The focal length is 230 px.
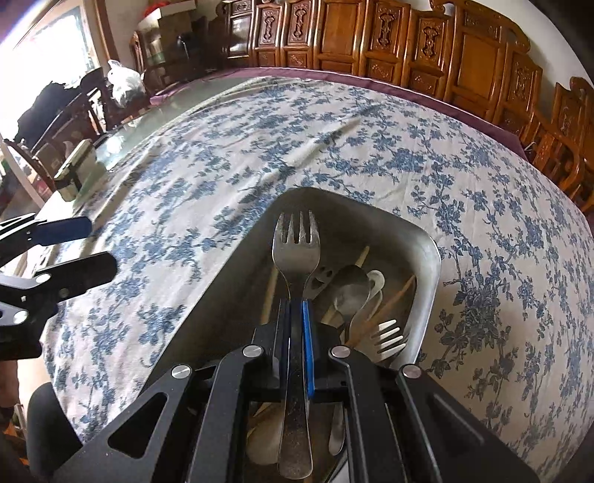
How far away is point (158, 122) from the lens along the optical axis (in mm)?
425

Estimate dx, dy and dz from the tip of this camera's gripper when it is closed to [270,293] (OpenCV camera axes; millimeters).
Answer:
(-20, -5, 39)

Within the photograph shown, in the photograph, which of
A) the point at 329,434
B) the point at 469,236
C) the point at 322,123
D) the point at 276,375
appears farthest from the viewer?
the point at 322,123

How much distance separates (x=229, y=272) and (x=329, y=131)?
10.70 inches

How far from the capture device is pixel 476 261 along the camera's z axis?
0.585 ft

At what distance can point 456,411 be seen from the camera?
0.043m

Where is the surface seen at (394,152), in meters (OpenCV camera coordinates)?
(0.138, -0.137, 0.276)

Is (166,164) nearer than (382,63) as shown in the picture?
Yes

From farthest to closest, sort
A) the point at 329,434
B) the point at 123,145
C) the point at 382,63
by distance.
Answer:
the point at 382,63 > the point at 123,145 > the point at 329,434

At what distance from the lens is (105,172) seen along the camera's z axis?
1.078ft

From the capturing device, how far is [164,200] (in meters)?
0.252

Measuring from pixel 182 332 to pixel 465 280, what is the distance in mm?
231

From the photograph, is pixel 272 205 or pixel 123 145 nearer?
pixel 272 205

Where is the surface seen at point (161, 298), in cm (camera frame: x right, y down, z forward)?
(-12.2, 4.4, 18.0)

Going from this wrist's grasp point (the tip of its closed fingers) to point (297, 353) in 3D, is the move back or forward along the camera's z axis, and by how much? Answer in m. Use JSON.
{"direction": "back", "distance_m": 0.039}

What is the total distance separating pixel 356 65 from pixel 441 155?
3.181ft

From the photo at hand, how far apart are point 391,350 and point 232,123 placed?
404 millimetres

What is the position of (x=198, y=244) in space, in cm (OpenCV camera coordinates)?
(-9.5, -0.6, 21.0)

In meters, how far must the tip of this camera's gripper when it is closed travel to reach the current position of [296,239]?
0.044

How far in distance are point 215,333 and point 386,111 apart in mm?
449

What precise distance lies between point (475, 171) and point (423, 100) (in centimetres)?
69.8

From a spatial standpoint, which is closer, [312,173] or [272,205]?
[272,205]

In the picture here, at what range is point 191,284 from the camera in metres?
0.187

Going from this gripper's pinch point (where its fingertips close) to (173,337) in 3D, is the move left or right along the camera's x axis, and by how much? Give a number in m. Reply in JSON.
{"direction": "left", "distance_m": 0.069}

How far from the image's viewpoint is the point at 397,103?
388 millimetres

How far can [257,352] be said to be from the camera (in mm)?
78

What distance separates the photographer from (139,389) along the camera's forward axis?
0.437 ft
